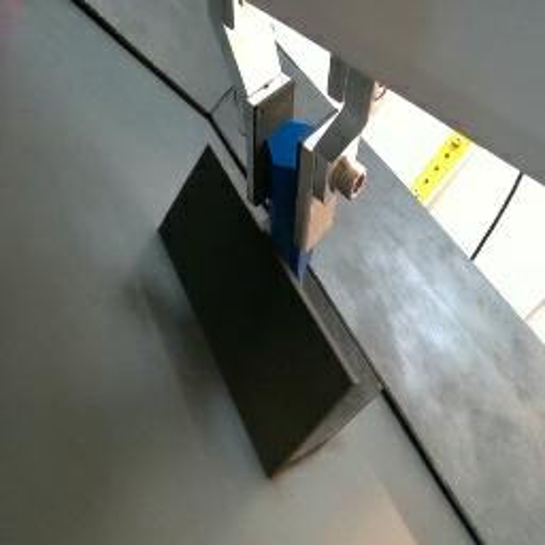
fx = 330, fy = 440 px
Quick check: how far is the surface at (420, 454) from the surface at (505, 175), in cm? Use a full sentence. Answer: The real-world distance between the surface at (420, 454) and the surface at (505, 175) is approximately 71.9 centimeters.
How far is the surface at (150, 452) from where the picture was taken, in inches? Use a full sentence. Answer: The distance between the lens and the surface at (150, 452) is 4.1 inches.
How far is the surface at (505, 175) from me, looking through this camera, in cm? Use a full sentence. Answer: From where the picture was taken, the surface at (505, 175) is about 80.1 centimeters away.
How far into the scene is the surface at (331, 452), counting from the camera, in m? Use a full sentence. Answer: Relative to the camera, the surface at (331, 452) sits at a depth of 0.191 meters.
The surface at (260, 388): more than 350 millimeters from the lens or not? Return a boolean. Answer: false
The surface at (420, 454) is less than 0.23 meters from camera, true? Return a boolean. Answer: false
